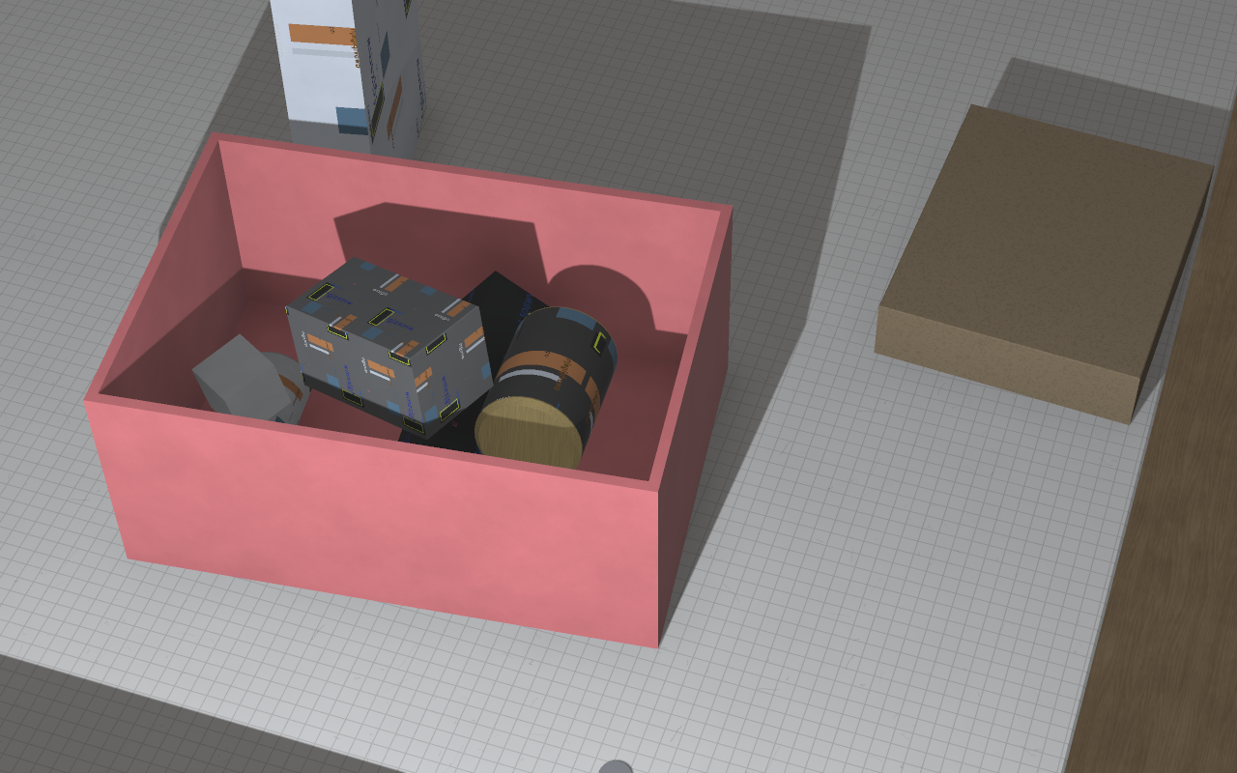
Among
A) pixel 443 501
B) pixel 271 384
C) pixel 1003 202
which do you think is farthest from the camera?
pixel 1003 202

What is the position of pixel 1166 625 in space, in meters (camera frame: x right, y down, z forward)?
(0.638, 0.278, 2.770)

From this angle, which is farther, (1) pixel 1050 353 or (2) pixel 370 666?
(1) pixel 1050 353

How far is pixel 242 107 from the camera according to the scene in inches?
77.83

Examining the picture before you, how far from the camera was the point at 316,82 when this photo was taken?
1.710 m

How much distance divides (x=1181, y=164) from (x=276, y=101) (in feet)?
2.416

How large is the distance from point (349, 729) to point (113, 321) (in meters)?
0.424

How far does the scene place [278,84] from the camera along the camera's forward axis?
78.56 inches

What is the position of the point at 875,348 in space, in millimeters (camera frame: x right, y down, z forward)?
(192, -29, 1782)

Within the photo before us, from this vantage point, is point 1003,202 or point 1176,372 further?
point 1176,372

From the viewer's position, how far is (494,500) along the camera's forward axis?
60.11 inches

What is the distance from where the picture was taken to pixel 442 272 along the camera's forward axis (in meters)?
1.757

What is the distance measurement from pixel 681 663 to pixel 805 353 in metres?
0.297

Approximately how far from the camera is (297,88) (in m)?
1.717

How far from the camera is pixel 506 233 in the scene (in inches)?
67.34

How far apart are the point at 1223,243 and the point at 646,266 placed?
1.673m

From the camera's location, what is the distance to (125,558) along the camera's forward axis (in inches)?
65.73
